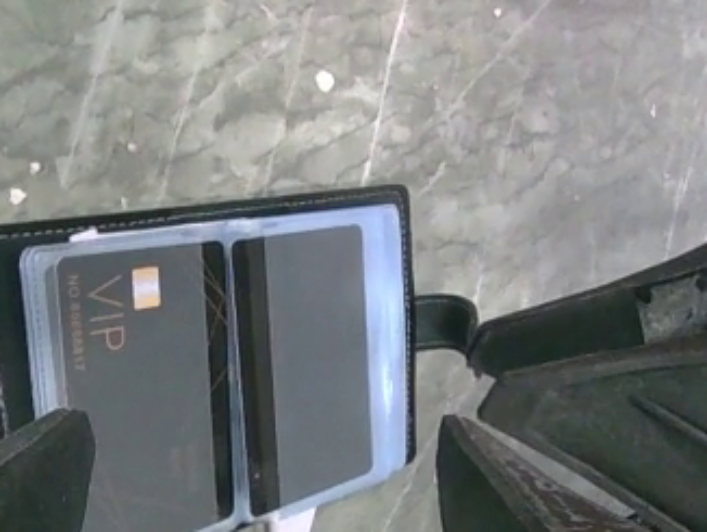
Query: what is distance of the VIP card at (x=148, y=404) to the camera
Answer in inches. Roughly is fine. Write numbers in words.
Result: nine inches
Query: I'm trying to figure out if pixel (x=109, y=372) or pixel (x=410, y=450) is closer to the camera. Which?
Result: pixel (x=109, y=372)
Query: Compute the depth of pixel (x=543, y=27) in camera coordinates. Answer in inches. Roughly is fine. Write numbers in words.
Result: fourteen inches
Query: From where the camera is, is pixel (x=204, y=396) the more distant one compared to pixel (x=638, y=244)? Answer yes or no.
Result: no
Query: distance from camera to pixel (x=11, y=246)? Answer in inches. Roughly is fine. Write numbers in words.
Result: eight inches
